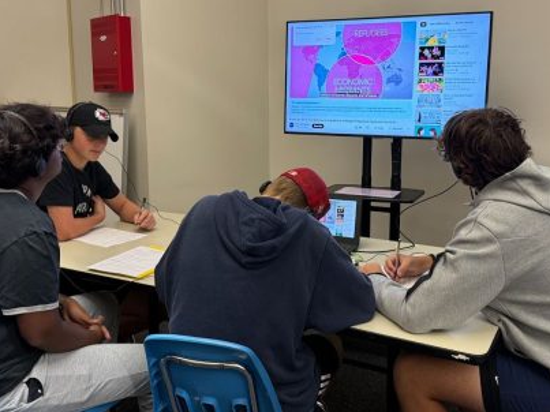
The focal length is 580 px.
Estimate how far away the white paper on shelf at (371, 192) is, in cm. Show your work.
Edge pixels: (337, 189), (398, 195)
True span ~ 25.7 cm
Span in pixels = sqrt((398 - 337)**2 + (195 - 189)**2) = 61 px
Distance from the camera = focal length * true span / span in pixels = 580 * 25.7 / 61 = 244.4 cm
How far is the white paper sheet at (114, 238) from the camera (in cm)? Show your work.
Edge pixels: (77, 238), (143, 238)
True span ~ 26.6 cm
Span in pixels = 143 - 77 = 66 px
Distance from the camera = focal length * true span / span in pixels = 580 * 26.6 / 66 = 233.8 cm
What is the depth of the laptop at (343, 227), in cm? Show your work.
Edge pixels: (348, 197), (348, 251)
True span ~ 21.1 cm
Span in pixels = 251 - 197 = 54 px
Distance from the camera = focal length * true span / span in pixels = 580 * 21.1 / 54 = 226.6 cm
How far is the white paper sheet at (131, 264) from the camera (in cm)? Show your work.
Edge pixels: (99, 272), (162, 249)
True span ~ 23.2 cm
Span in pixels = sqrt((162 - 99)**2 + (272 - 249)**2) = 67 px
Distance from the camera = focal length * true span / span in pixels = 580 * 23.2 / 67 = 200.8 cm
